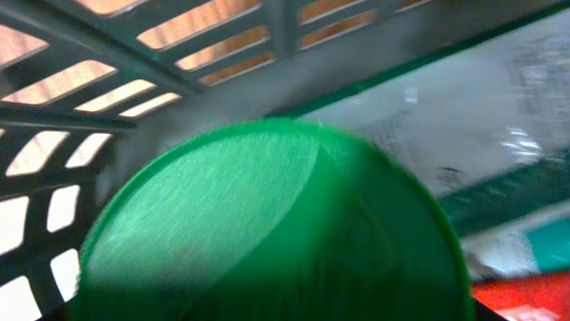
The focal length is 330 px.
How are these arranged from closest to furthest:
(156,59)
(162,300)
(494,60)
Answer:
(162,300)
(156,59)
(494,60)

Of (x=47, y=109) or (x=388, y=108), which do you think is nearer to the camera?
(x=47, y=109)

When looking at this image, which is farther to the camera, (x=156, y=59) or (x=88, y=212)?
(x=88, y=212)

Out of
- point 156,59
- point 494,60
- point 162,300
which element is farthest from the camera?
point 494,60

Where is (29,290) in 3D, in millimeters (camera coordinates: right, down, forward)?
(-85, 43, 107)

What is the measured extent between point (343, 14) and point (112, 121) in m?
0.09

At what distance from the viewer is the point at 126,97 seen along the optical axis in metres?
0.10

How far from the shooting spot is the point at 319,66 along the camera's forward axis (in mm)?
128

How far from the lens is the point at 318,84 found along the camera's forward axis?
0.429 feet

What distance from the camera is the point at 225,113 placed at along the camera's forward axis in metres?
0.13

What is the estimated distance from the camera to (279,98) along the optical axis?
13.1cm

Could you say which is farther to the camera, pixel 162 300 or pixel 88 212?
pixel 88 212

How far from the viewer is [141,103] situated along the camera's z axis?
0.11 m

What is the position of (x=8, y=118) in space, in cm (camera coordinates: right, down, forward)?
(-6.4, -1.0, 7.4)

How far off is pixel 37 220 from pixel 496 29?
181 mm

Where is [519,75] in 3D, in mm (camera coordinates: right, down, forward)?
(90, -33, 131)

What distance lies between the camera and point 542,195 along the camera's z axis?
0.438 ft

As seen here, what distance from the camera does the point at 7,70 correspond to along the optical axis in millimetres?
57

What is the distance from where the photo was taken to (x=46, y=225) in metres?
0.11

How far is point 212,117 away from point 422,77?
0.275 feet

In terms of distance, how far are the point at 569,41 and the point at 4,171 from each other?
19.7 cm

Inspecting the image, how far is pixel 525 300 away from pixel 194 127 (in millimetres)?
146

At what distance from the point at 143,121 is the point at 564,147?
0.17 meters
